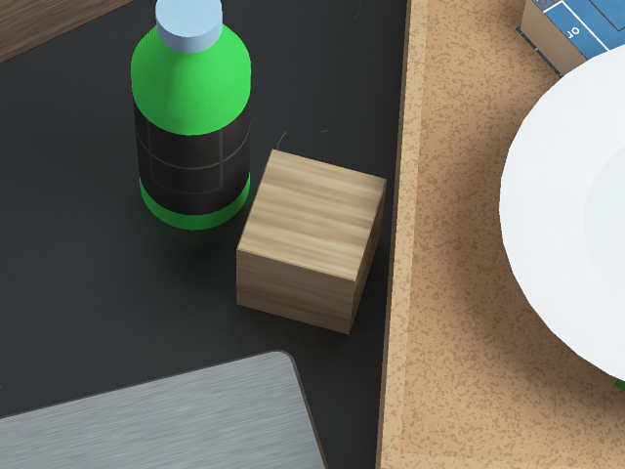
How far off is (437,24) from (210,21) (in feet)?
0.718

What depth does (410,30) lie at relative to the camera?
103.9 centimetres

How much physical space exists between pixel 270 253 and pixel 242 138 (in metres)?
0.061

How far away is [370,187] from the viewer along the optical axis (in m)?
1.014

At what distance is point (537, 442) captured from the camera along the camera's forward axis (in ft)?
3.321

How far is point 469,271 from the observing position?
41.59 inches

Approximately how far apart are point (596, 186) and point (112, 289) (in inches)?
9.70

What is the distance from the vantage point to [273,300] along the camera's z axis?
103.1 centimetres

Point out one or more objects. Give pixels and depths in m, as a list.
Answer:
- cube [310, 241]: 0.998 m

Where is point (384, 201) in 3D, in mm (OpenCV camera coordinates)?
(36, -16, 1036)

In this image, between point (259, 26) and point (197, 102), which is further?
point (259, 26)

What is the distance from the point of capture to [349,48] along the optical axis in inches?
44.22

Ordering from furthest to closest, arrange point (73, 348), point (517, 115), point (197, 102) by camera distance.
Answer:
1. point (517, 115)
2. point (73, 348)
3. point (197, 102)

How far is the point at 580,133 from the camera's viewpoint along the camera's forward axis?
3.425 ft

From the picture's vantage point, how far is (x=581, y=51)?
1.080 metres

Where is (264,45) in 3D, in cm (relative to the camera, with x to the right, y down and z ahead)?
(-2.6, -10.1, 112.2)

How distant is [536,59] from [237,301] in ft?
0.709

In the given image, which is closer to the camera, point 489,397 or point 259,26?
point 489,397
